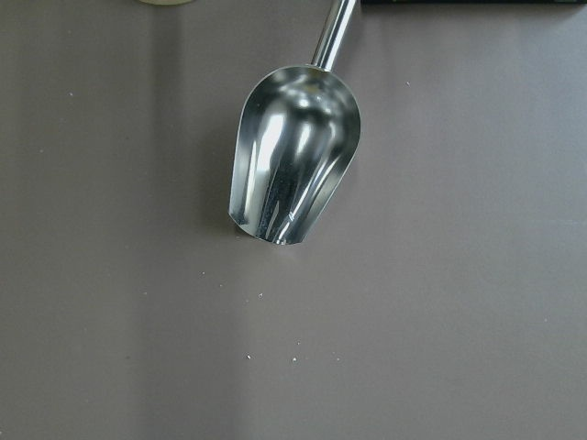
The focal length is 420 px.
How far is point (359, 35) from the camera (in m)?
0.379
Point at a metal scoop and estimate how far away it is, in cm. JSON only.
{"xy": [300, 119], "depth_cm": 34.1}
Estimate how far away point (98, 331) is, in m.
0.373
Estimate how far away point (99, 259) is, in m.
0.375
